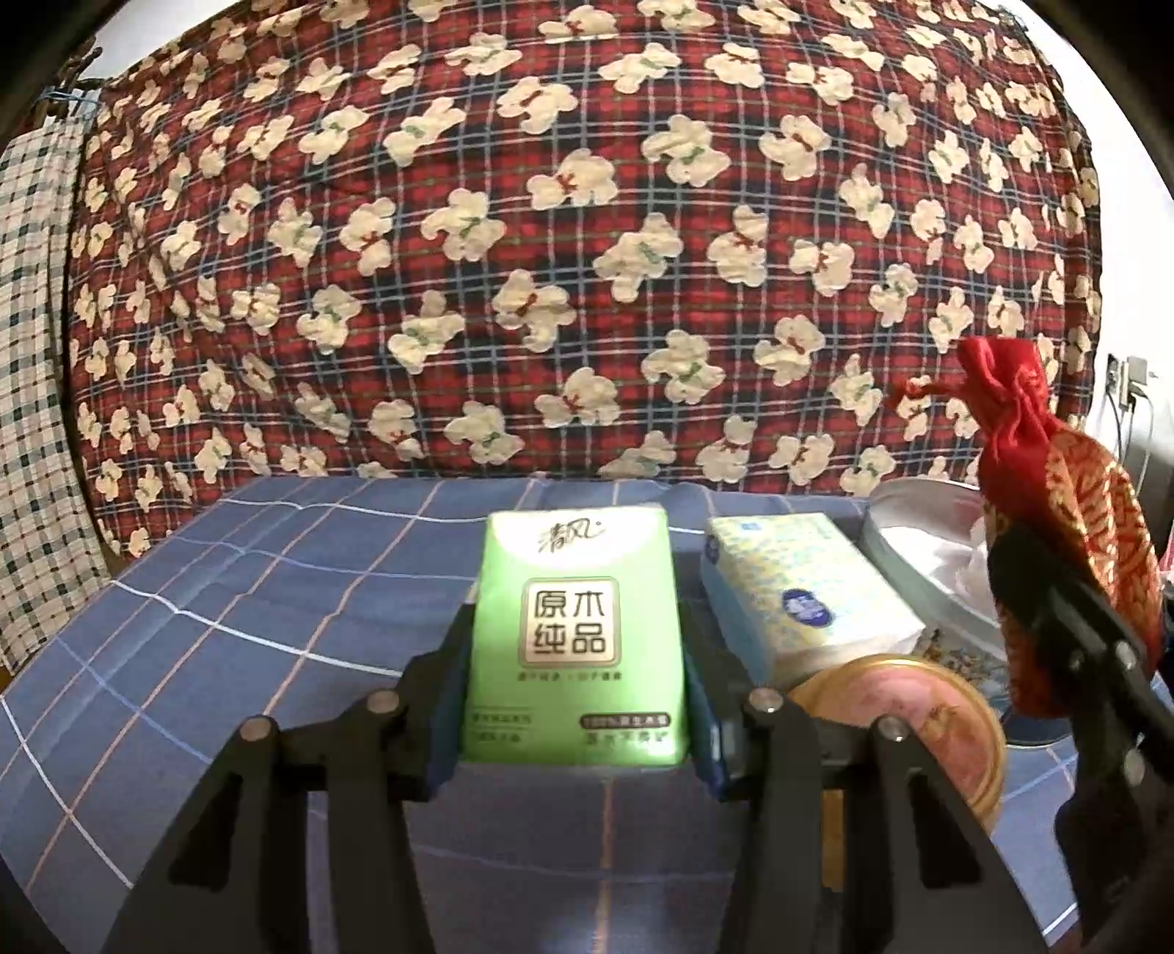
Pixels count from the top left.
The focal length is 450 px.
Q1. Can the hand, opened 7cm, get around the green tissue pack at (x=577, y=671)? Answer yes or no.
A1. yes

Q2. Looking at this photo, is the white tissue pack at (x=800, y=604) or the blue checked cloth at (x=291, y=601) farther from where the picture was taken?
A2. the blue checked cloth

Q3. Between the blue checked cloth at (x=291, y=601) and the white tissue pack at (x=800, y=604), how far is it?
A3. 31.8cm

Q4. From where this photo was taken, how far away is the green tissue pack at (x=577, y=671)?
A4. 9.1cm

